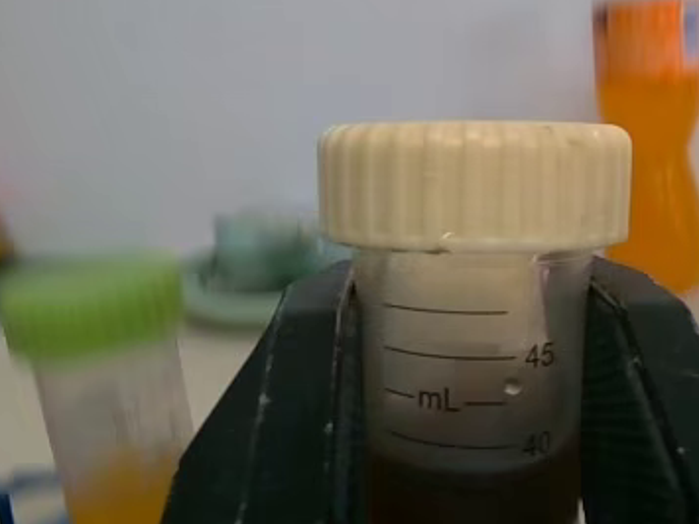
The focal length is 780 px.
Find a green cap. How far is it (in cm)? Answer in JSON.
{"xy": [73, 310], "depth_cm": 14.1}
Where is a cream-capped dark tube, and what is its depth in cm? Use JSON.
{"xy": [477, 221], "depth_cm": 7.7}
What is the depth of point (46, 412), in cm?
15.0
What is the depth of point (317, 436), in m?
0.07
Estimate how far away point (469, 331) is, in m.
0.08
